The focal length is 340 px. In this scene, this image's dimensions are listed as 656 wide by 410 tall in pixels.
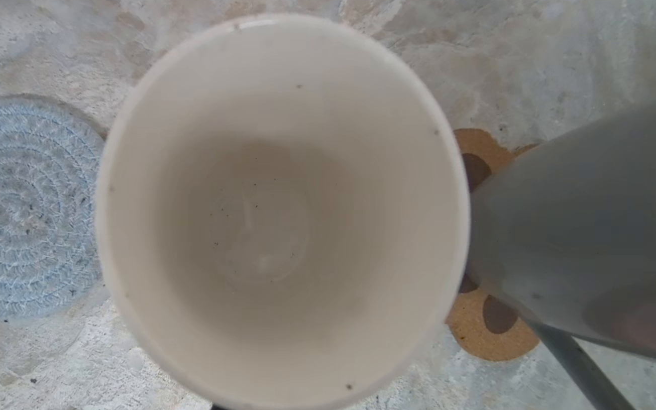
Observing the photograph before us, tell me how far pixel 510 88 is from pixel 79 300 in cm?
27.6

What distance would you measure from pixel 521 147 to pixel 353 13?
4.92 inches

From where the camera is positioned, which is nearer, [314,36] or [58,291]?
[314,36]

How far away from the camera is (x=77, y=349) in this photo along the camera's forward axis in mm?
153

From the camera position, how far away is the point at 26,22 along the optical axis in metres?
0.161

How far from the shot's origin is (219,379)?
2.71 inches

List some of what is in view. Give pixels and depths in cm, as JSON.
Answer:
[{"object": "paw coaster", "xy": [490, 337], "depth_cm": 20.6}, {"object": "grey cup", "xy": [574, 227], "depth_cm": 12.4}]

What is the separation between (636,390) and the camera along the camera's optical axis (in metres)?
0.234

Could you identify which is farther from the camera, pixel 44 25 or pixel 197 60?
pixel 44 25

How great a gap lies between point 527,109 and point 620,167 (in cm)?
13.4

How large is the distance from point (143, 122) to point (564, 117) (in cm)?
25.1

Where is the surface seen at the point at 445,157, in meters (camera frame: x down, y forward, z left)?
(-0.010, 0.083, -0.025)

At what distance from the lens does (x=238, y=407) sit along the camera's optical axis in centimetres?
6.5

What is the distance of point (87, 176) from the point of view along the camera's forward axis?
0.163m

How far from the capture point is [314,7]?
20.8 centimetres

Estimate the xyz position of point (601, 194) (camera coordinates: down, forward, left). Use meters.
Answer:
(-0.003, 0.117, -0.077)

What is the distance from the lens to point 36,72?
0.526ft
